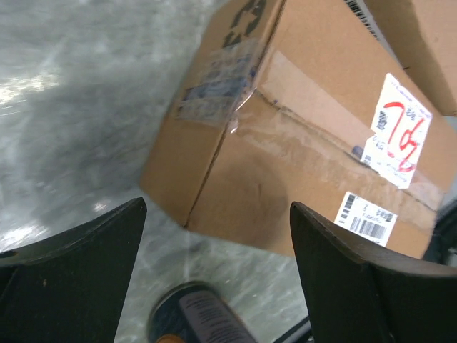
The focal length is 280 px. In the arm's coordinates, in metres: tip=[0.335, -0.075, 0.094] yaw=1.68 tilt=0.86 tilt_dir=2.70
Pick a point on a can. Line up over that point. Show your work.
Can: pixel (199, 317)
Where the gripper would land: (216, 206)
Gap right in the picture ≈ 0.009 m (as if seen from straight overhead; perspective puts the point's pixel left of the landing spot)
Gap up in the picture ≈ -0.101 m
Picture right, in the arm's axes = (cos(yaw), sin(yaw)) = (cos(1.68), sin(1.68)) = (-0.109, 0.994)
Picture up, in the arm's axes = (-sin(yaw), cos(yaw)) = (-0.994, -0.109)
Move = gap right * picture right + gap up * picture up = 0.009 * (-0.109, 0.994) + (-0.101) * (-0.994, -0.109) = (0.099, 0.020) m
Target = tip + move = (0.335, -0.075) + (0.099, 0.020) = (0.434, -0.055) m
Distance to move = sqrt(0.099^2 + 0.020^2) = 0.101 m
Lined up already (within 0.02 m)? 0.101 >= 0.02, so no
